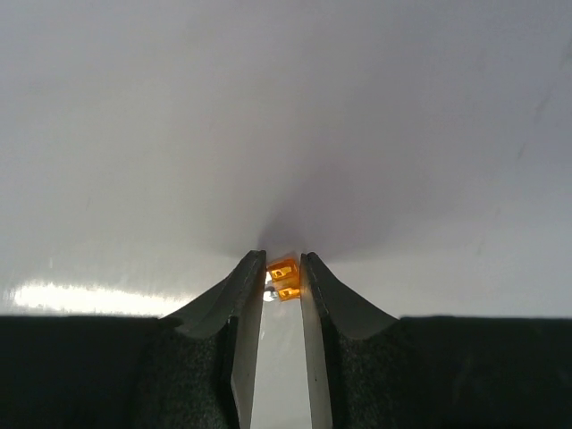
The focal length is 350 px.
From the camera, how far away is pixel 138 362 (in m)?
0.042

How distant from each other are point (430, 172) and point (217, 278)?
0.328 feet

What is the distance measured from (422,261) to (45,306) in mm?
169

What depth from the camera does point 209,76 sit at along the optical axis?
0.123 m

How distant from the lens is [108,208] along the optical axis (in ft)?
0.456

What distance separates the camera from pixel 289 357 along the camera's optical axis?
0.173 metres

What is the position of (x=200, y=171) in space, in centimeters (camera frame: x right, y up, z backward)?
(-3.4, 1.8, -13.6)

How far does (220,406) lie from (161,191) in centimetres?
9.0

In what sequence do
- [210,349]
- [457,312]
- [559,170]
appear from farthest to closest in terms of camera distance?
[457,312] → [559,170] → [210,349]

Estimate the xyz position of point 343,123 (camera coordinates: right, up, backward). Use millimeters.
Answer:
(21, 35, -132)

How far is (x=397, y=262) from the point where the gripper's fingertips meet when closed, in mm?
55

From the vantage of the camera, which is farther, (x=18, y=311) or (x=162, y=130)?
(x=18, y=311)

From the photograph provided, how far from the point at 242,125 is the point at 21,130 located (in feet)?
0.263

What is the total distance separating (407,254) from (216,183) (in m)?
0.088

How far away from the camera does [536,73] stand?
129mm

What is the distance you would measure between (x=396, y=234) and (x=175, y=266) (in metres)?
0.096

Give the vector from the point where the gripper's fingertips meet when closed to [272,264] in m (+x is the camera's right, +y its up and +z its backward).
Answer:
(-0.001, -0.002, -0.003)

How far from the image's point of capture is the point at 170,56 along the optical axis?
0.120 meters

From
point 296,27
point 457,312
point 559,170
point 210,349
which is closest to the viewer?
point 210,349

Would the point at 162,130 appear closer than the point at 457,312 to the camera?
Yes

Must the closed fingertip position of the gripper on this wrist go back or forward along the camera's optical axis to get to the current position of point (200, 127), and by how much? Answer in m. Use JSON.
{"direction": "back", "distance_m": 0.019}

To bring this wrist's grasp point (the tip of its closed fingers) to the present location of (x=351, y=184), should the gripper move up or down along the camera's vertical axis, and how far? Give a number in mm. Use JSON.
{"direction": "up", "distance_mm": 31}

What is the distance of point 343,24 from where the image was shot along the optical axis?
0.391ft

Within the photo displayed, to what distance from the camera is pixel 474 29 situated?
0.122m

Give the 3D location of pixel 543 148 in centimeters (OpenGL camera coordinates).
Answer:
(10.3, 2.8, -14.0)

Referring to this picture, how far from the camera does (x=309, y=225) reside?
0.482ft

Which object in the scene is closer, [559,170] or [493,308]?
[559,170]
